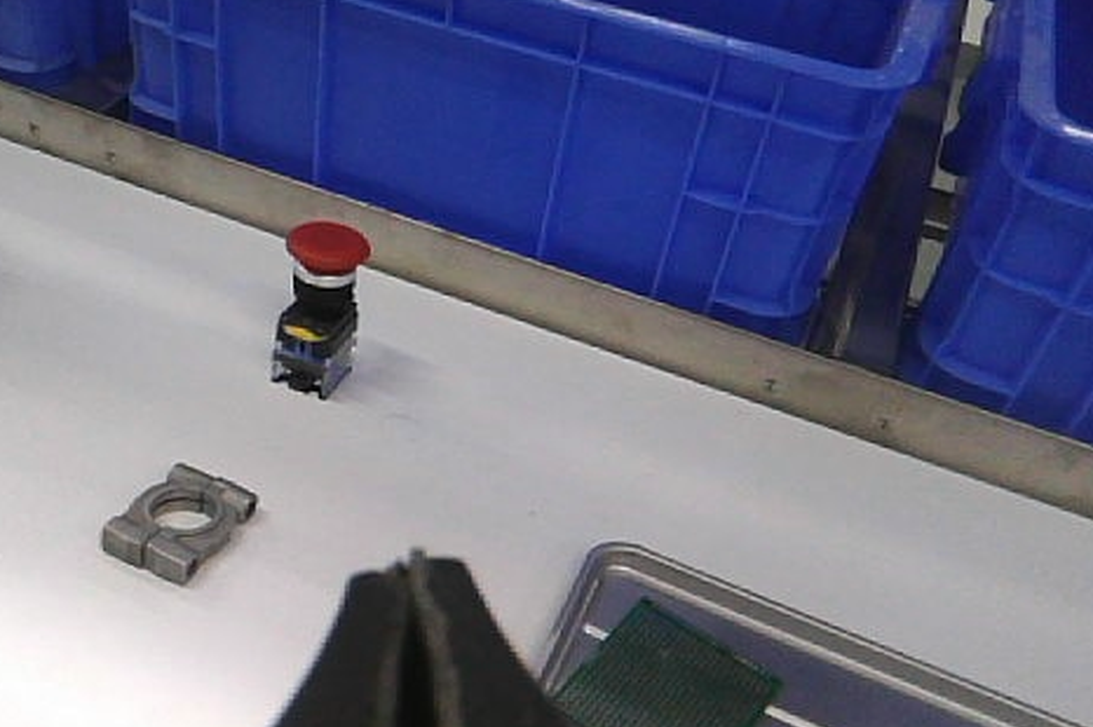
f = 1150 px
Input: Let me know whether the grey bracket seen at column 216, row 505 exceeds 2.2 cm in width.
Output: yes
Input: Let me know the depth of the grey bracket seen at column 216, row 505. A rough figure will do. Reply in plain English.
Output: The grey bracket seen at column 216, row 505 has a depth from the camera of 18 in.
